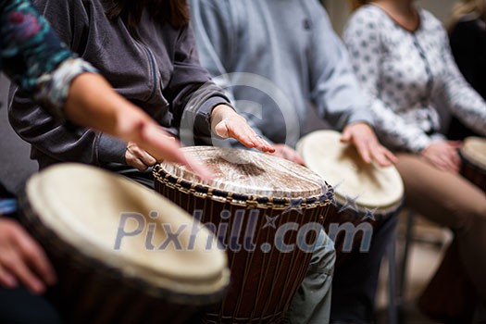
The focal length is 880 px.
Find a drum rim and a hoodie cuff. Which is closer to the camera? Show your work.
Drum rim: pixel (109, 268), depth ≈ 124.5 cm
Hoodie cuff: pixel (110, 150), depth ≈ 167.6 cm
Comparison: 124.5 < 167.6
Answer: drum rim
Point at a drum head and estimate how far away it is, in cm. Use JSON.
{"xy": [104, 223], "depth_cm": 128.2}
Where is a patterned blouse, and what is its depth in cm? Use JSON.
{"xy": [409, 79], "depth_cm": 257.1}
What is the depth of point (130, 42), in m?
1.73
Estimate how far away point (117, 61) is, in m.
1.71
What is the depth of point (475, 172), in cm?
242.8
